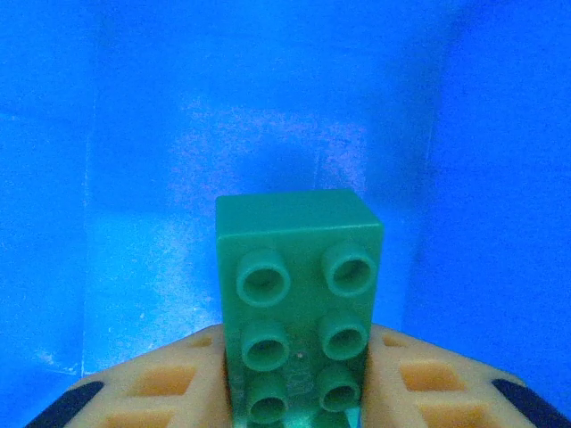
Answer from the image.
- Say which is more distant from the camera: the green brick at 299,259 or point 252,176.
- Of the green brick at 299,259 and point 252,176, the one farther from the camera is point 252,176.
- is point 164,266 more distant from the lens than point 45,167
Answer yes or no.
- yes
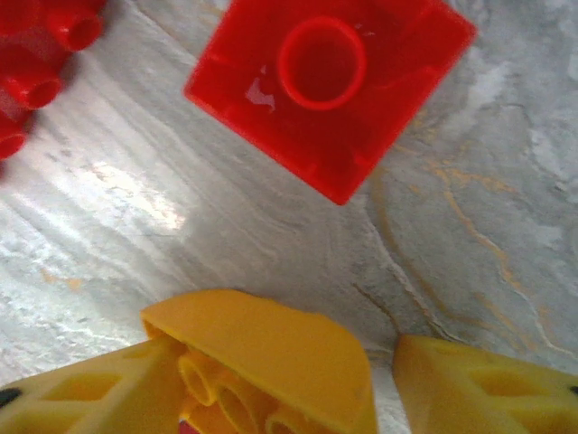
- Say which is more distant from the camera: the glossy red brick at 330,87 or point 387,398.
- Of the glossy red brick at 330,87 and point 387,398, the one farther from the camera is point 387,398.
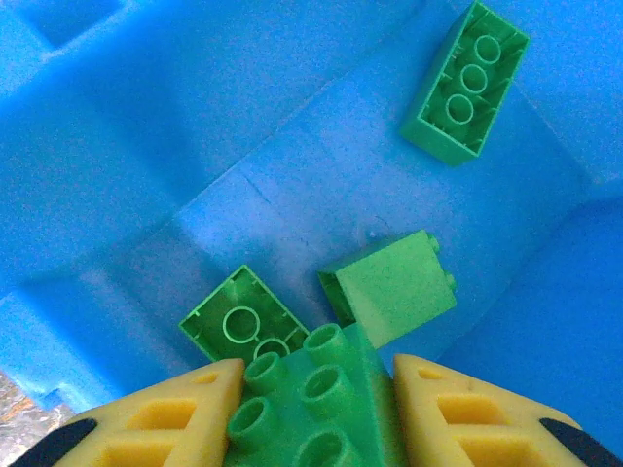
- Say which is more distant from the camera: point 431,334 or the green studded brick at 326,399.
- Of point 431,334 and the green studded brick at 326,399, the one farther from the camera is point 431,334.
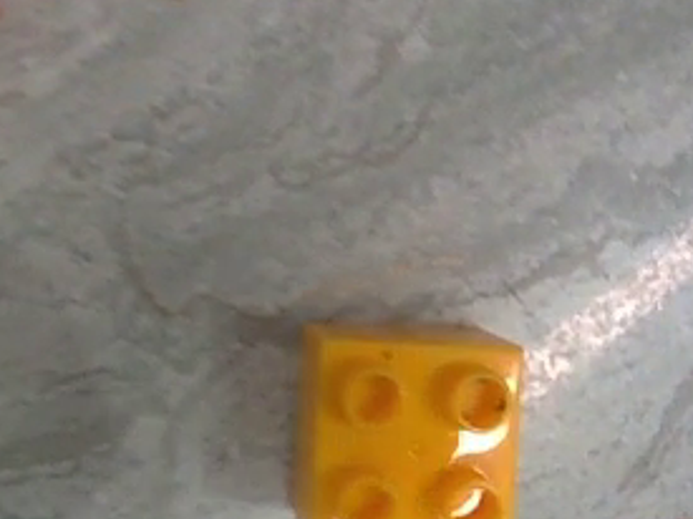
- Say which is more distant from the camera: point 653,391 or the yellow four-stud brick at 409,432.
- Of point 653,391 and the yellow four-stud brick at 409,432, the one farther from the camera is point 653,391.
